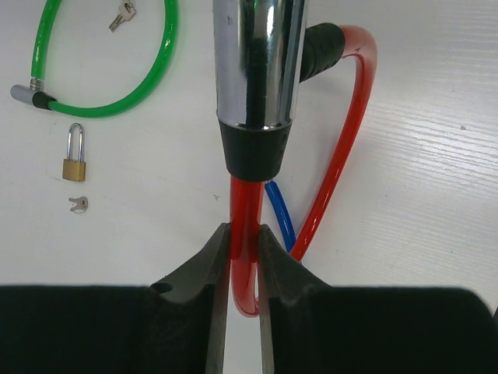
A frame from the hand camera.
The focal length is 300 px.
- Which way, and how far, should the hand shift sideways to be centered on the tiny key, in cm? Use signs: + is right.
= -13.3
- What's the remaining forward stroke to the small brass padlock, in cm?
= 18.4
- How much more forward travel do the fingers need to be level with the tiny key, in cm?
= 28.3
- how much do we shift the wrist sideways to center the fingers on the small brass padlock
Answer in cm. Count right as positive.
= -22.1
